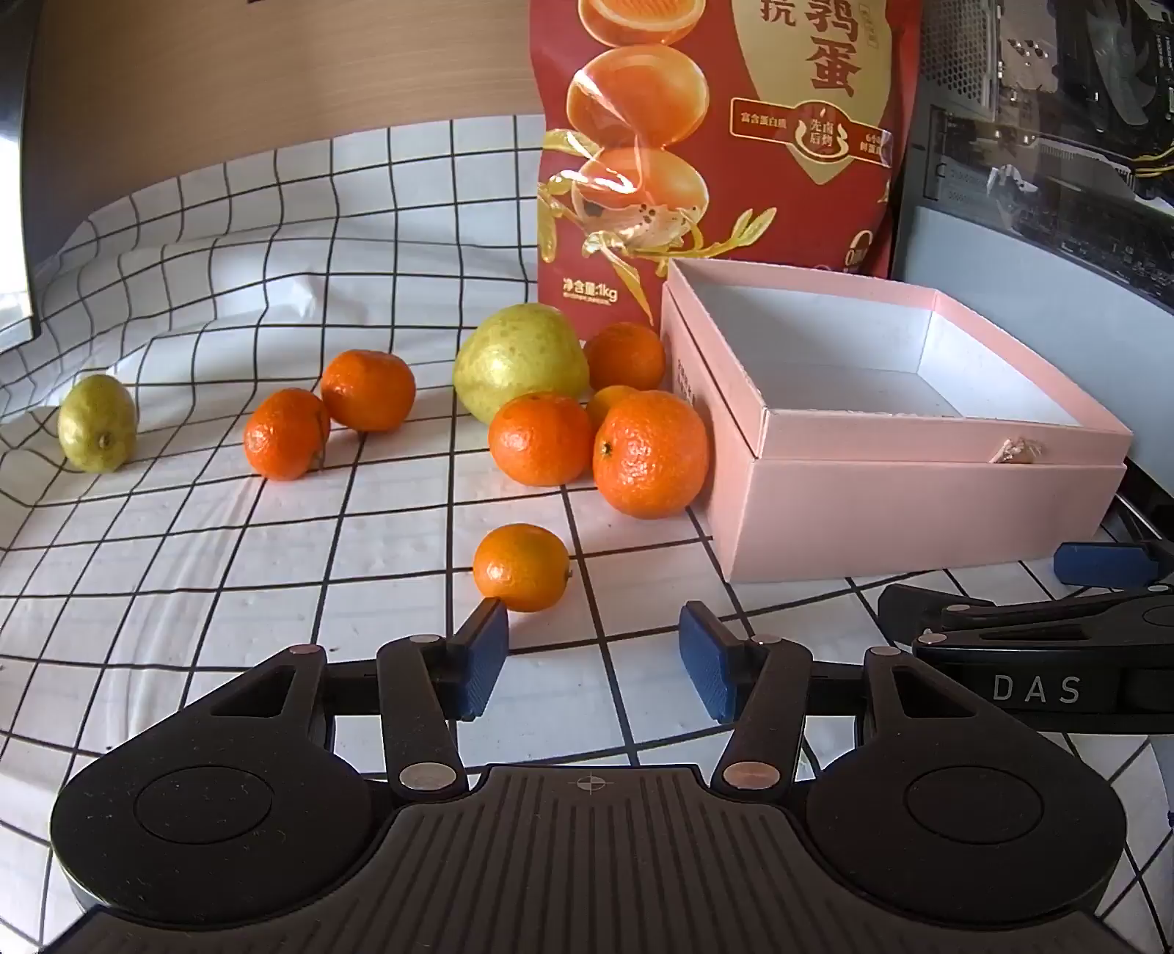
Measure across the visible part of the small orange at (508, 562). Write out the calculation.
Physical size ≈ 3.0 cm
Edges: (476, 549), (566, 585)
Size in pixels = √((566 - 476)² + (585 - 549)²) = 97 px
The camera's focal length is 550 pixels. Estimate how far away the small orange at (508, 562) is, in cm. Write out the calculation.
Depth = focal length · physical size / size in pixels = 550 · 3.0 / 97 = 17.0 cm
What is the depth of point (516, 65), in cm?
31.8
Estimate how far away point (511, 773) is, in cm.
6.1
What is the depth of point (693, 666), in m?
0.127
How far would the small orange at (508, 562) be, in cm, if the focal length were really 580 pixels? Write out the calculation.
Depth = focal length · physical size / size in pixels = 580 · 3.0 / 97 = 17.9 cm
